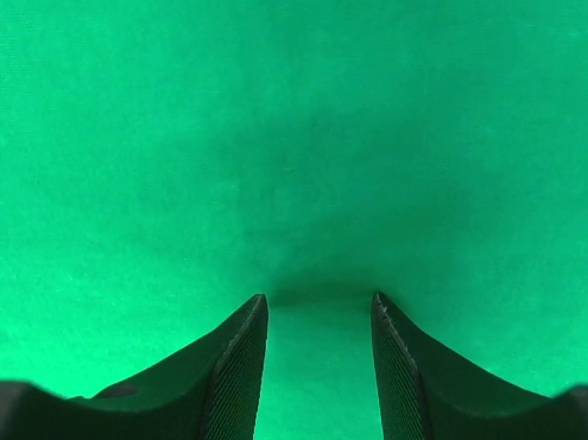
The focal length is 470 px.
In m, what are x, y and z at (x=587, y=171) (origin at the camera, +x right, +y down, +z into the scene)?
(0.075, -0.013, 0.115)

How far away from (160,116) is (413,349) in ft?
0.298

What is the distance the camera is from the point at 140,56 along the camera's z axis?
0.413 ft

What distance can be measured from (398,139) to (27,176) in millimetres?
114

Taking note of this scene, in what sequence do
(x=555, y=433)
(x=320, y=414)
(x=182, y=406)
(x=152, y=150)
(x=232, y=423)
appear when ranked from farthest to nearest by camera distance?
(x=320, y=414)
(x=152, y=150)
(x=232, y=423)
(x=182, y=406)
(x=555, y=433)

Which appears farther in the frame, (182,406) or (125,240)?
(125,240)

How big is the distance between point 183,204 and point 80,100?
4.0 centimetres

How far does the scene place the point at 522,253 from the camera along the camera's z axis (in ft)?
0.423

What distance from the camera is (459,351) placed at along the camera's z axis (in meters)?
0.149

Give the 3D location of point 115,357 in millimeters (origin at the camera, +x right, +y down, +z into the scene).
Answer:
(-68, 53, 180)

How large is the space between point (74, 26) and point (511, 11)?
10.8cm

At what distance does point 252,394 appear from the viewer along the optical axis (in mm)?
117

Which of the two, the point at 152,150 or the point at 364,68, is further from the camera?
the point at 152,150

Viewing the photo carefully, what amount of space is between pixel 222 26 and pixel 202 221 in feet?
0.182

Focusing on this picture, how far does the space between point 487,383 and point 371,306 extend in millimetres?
72

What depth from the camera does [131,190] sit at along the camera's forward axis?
0.473ft

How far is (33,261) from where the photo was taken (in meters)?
0.166

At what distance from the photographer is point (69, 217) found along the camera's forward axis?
0.504ft

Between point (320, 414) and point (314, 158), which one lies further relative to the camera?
point (320, 414)

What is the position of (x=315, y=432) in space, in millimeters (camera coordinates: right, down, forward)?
(8, 84, 179)

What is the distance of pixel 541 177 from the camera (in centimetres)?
11.8

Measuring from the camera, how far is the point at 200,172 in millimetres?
137

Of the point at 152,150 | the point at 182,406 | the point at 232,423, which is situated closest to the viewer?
the point at 182,406
